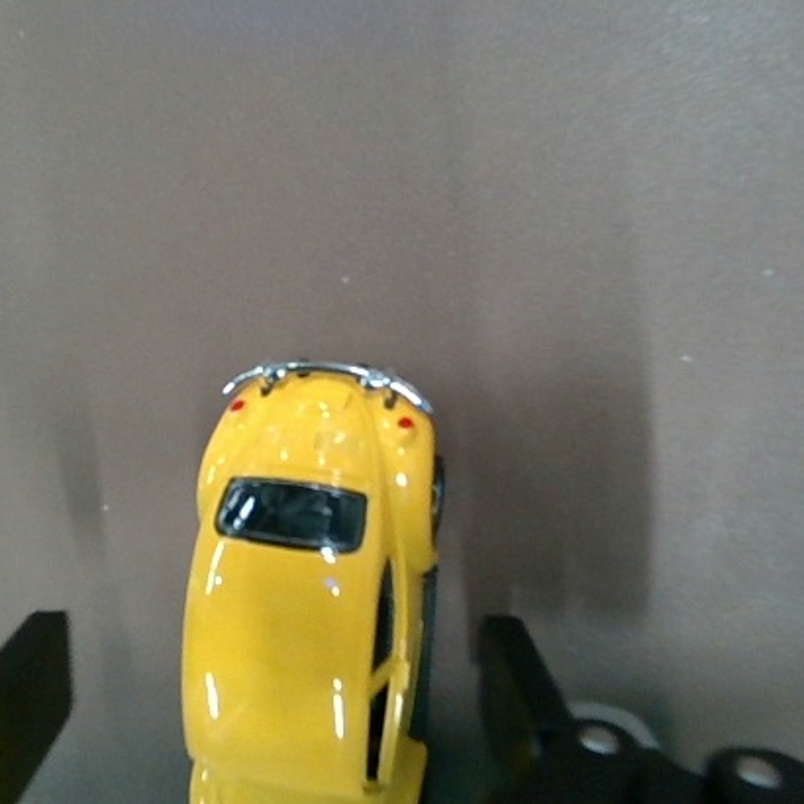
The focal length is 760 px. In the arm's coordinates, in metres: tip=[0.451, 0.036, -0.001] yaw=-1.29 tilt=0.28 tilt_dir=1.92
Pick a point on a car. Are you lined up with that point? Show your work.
Car: pixel (312, 614)
Spot straight below the gripper: (282, 638)
Gap right in the image ≈ 0.017 m
Gap up in the image ≈ 0.023 m
Image right, in the arm's axes = (cos(yaw), sin(yaw)) = (cos(-1.29), sin(-1.29)) = (0.277, -0.961)
Image up, in the arm's axes = (-sin(yaw), cos(yaw)) = (0.961, 0.277)
Move = gap right · image right + gap up · image up = 0.017 · (0.277, -0.961) + 0.023 · (0.961, 0.277) = (0.027, -0.010) m
Target = tip + move = (0.451, 0.036) + (0.027, -0.010) = (0.478, 0.026) m
Length of the move = √(0.027² + (-0.010)²) = 0.029 m
Lined up (within 0.02 m)? 0.029 ≥ 0.02, so no
